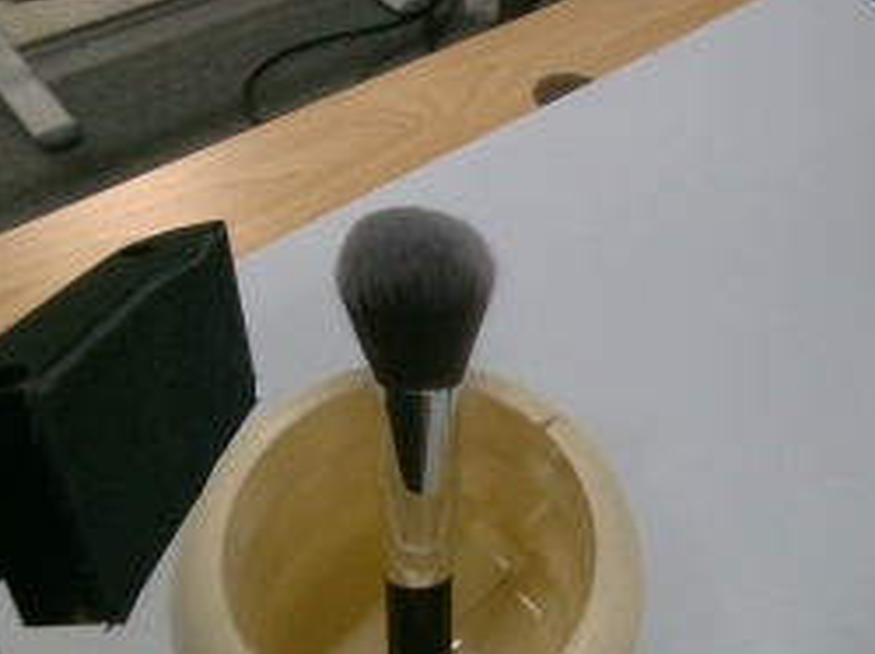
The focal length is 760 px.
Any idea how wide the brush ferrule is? 1.7 centimetres
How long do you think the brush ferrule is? 4.3 centimetres
